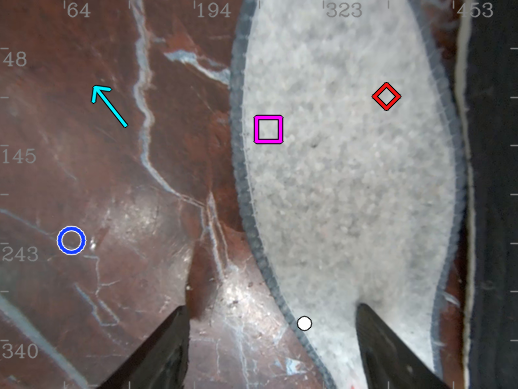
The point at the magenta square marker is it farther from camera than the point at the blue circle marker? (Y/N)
N.
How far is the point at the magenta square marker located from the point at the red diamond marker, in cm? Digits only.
4.0
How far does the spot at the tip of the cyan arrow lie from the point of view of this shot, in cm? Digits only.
7.9
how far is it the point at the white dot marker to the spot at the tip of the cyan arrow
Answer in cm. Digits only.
11.6
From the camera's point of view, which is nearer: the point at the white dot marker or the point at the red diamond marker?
point at the red diamond marker
